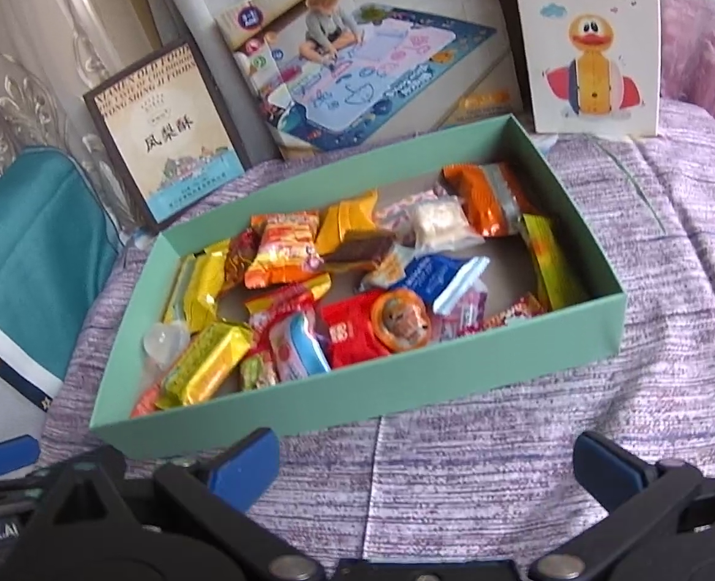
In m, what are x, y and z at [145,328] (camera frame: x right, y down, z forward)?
(-0.204, 0.033, 0.401)

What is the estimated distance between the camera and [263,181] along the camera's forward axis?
1.904ft

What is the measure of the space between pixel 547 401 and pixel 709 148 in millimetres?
371

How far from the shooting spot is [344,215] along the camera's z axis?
402 mm

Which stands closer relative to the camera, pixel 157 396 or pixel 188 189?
pixel 157 396

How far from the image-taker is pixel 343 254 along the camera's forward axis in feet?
1.218

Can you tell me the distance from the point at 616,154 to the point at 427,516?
1.217ft

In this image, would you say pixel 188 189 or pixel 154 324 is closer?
pixel 154 324

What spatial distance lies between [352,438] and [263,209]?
25.8 centimetres

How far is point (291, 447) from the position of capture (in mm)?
292

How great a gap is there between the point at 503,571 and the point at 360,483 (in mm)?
222

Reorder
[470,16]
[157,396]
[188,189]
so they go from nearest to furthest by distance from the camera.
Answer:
[157,396], [470,16], [188,189]

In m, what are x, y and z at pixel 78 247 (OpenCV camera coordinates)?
(-0.404, -0.068, 0.565)

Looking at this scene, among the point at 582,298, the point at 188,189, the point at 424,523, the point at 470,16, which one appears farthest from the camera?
the point at 188,189

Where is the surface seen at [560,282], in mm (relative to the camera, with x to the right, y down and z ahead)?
(130, -7, 273)

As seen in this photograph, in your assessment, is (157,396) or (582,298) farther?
(157,396)

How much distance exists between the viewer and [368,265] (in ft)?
1.125

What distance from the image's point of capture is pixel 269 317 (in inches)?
13.32

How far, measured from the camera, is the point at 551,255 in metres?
0.284

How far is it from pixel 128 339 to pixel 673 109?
66.1 cm

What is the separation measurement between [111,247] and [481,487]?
23.64 inches

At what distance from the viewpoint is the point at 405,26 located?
0.438 meters

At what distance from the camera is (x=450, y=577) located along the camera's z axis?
51 millimetres
